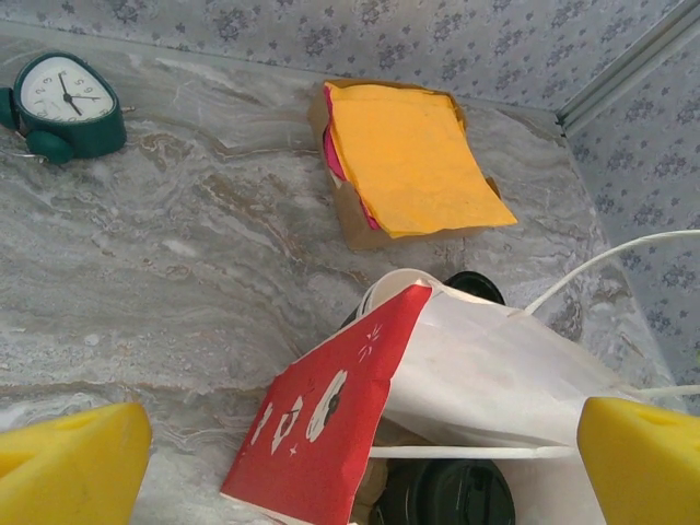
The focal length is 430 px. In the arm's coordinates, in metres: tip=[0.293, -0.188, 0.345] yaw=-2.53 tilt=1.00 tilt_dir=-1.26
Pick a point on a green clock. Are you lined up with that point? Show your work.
Green clock: at (60, 104)
Where the gripper would land if it went straight down: (203, 471)
Offset right in the image ≈ -0.181 m
Offset up in the image ≈ 0.298 m
Image right, in the arm's axes = (cos(yaw), sin(yaw)) = (cos(-2.53), sin(-2.53)) = (-0.819, -0.574)
Image up, in the arm's axes = (-sin(yaw), cos(yaw)) = (0.574, -0.819)
Move = offset right × image right + offset up × image up = -0.181 × (-0.819, -0.574) + 0.298 × (0.574, -0.819) = (0.319, -0.140) m
Goal = tip + move = (0.293, -0.188) + (0.319, -0.140) = (0.612, -0.328) m
Length of the move = √(0.319² + (-0.140)²) = 0.348 m
Lined up (within 0.02 m)? 0.348 ≥ 0.02, so no
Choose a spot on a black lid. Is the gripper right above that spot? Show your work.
Black lid: at (448, 496)
Where the gripper would land if it went straight down: (203, 471)
Offset right in the image ≈ 0.159 m
Offset up in the image ≈ -0.017 m
Image right, in the arm's axes = (cos(yaw), sin(yaw)) = (cos(-2.53), sin(-2.53)) = (-0.819, -0.574)
Image up, in the arm's axes = (-sin(yaw), cos(yaw)) = (0.574, -0.819)
Move = offset right × image right + offset up × image up = 0.159 × (-0.819, -0.574) + (-0.017) × (0.574, -0.819) = (-0.140, -0.077) m
Goal = tip + move = (0.293, -0.188) + (-0.140, -0.077) = (0.153, -0.265) m
Length of the move = √((-0.140)² + (-0.077)²) = 0.160 m
Lined up (within 0.02 m)? 0.160 ≥ 0.02, so no
